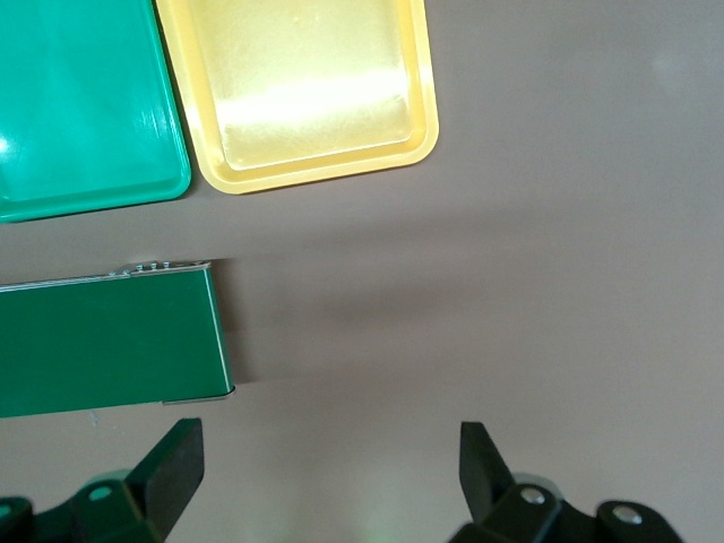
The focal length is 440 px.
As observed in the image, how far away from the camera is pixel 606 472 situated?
629mm

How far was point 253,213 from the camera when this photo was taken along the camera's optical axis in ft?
1.695

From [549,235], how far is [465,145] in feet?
0.500

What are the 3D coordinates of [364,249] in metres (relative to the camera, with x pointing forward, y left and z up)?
(0.532, 0.000, 0.029)

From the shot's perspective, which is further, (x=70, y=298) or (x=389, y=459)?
(x=389, y=459)

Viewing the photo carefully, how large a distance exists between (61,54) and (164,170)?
6.08 inches

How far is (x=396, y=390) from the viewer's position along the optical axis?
0.583 m

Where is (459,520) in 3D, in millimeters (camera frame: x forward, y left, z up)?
(644, -141, -367)

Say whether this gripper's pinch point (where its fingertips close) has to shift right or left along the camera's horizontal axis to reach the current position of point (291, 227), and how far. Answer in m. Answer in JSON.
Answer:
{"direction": "left", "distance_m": 0.077}

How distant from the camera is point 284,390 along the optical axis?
0.579m

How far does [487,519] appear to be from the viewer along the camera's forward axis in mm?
95

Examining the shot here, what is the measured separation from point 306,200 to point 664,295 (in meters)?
0.471

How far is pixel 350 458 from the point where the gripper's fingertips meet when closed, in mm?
488

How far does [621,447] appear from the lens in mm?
617

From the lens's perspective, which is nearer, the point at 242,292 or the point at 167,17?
the point at 167,17

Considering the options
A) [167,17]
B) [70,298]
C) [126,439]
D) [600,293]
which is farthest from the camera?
[126,439]

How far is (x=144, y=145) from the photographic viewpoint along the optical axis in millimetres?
492

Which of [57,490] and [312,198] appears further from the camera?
[57,490]

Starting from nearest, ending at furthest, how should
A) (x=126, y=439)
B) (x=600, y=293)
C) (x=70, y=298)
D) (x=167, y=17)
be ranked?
(x=167, y=17) → (x=70, y=298) → (x=600, y=293) → (x=126, y=439)

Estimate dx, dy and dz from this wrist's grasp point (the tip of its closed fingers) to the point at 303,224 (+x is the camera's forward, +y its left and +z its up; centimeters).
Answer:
(35.8, 6.2, 11.8)

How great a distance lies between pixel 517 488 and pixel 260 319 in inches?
18.67

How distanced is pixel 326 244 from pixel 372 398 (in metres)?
0.217

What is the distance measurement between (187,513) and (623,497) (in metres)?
0.641

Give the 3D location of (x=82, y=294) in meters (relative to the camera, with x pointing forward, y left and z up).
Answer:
(0.467, 0.305, -0.023)

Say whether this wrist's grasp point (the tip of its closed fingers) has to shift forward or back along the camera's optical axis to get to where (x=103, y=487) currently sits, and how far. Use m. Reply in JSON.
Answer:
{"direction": "back", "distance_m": 0.056}

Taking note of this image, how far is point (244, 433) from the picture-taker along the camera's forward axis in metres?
0.594

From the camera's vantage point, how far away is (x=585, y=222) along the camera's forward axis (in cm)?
53.0
